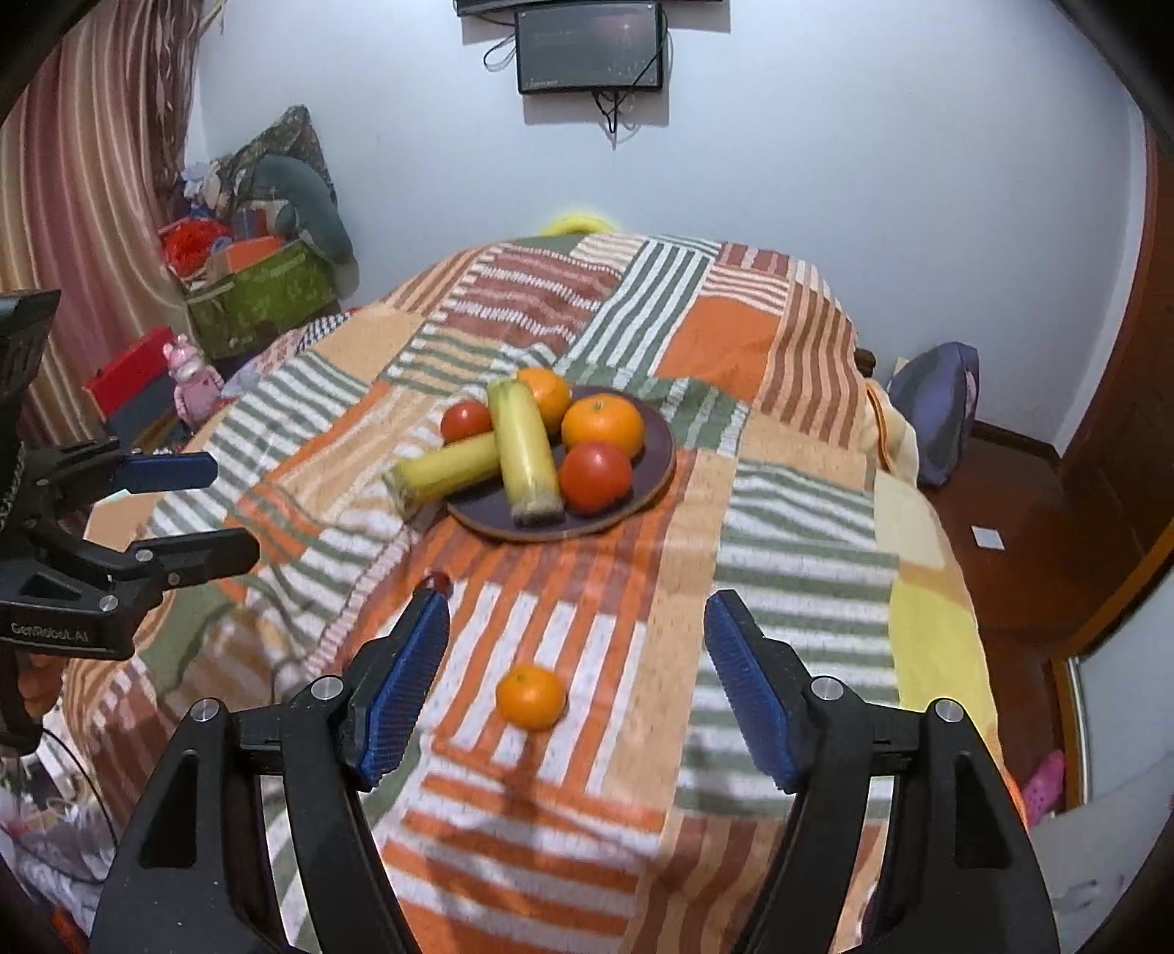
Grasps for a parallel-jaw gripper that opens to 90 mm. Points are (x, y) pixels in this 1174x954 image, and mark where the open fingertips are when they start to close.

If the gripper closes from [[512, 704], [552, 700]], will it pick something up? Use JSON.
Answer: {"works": false, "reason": "too_narrow"}

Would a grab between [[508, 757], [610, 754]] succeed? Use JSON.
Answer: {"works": false, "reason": "misses"}

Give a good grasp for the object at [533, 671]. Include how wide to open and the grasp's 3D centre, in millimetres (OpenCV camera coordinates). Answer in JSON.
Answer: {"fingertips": [[477, 707], [587, 693]], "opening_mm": 56, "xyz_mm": [-20, 107, 208]}

